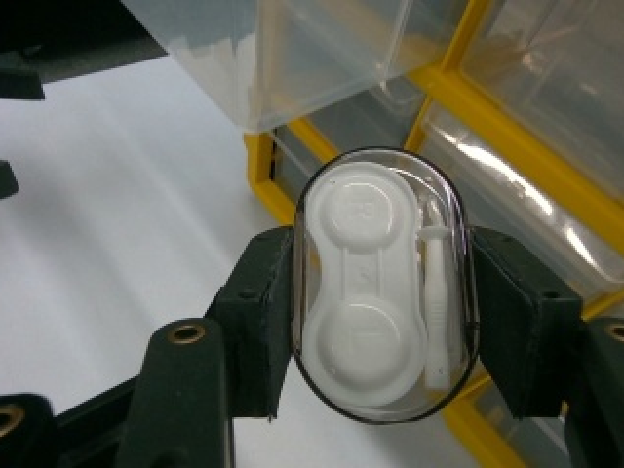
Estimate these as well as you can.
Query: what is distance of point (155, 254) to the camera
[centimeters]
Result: 35.3 cm or so.
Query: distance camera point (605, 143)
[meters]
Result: Point (605, 143) sits about 0.151 m away.
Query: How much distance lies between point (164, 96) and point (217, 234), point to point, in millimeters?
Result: That's roughly 187 mm.
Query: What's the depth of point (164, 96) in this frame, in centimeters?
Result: Estimated at 46.2 cm.
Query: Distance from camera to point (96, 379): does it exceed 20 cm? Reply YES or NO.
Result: YES
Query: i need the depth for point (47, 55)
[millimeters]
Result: About 1620 mm from the camera.
